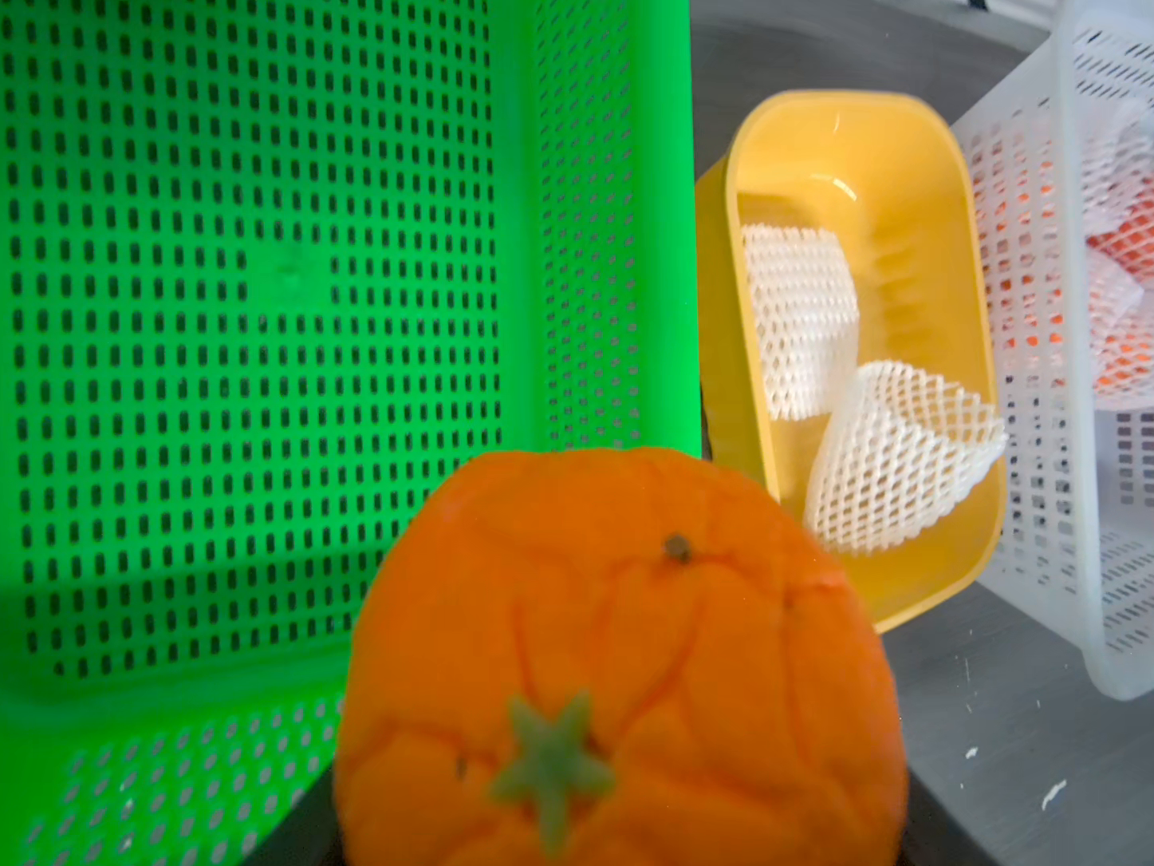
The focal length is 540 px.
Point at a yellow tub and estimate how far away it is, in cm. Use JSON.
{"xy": [848, 162], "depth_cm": 31.1}
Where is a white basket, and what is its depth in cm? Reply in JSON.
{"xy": [1151, 557], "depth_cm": 38.7}
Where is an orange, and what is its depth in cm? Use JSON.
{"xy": [619, 721], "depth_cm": 5.5}
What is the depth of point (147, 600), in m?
0.198
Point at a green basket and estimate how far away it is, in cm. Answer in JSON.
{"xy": [257, 235], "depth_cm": 21.4}
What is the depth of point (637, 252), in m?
0.184
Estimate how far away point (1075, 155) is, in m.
0.261
